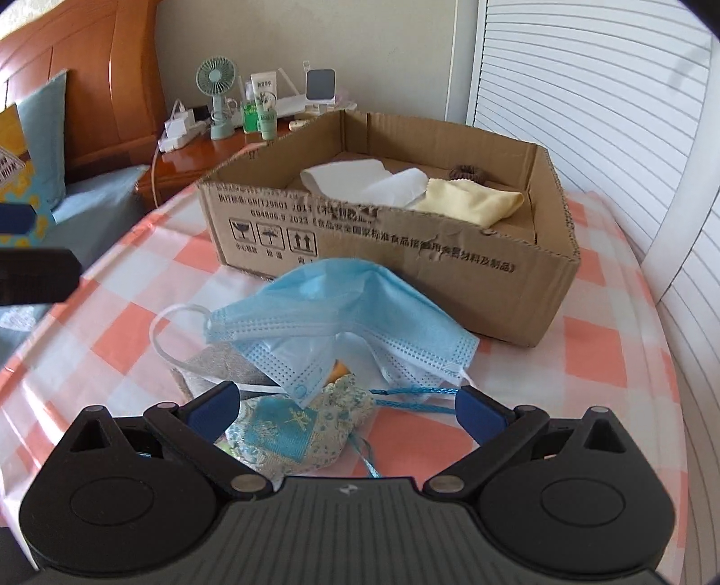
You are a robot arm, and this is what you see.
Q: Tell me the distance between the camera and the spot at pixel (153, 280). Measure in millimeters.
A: ~258 millimeters
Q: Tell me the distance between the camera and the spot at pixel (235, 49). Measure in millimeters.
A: ~683 millimeters
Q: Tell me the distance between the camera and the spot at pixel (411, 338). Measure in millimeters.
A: ~176 millimeters
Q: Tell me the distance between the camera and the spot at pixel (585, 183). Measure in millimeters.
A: ~412 millimeters
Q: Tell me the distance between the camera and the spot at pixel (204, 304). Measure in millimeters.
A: ~238 millimeters
